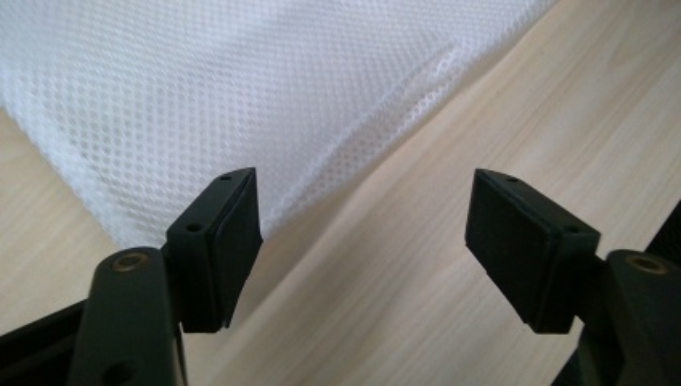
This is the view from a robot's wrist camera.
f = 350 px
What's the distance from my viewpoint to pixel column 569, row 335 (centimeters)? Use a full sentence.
The distance between the lens and pixel column 569, row 335 is 15.4 centimeters.
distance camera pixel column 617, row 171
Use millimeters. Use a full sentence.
Pixel column 617, row 171 appears at a camera distance of 171 millimeters.
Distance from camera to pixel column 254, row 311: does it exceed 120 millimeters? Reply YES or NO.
YES
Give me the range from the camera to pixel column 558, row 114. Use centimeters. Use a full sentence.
The z-distance from the camera to pixel column 558, row 114 is 17.6 centimeters.
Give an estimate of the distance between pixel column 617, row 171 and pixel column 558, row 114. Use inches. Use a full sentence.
In the real scene, pixel column 617, row 171 and pixel column 558, row 114 are separated by 1.6 inches, point to point.
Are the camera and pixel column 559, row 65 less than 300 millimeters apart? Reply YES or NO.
YES
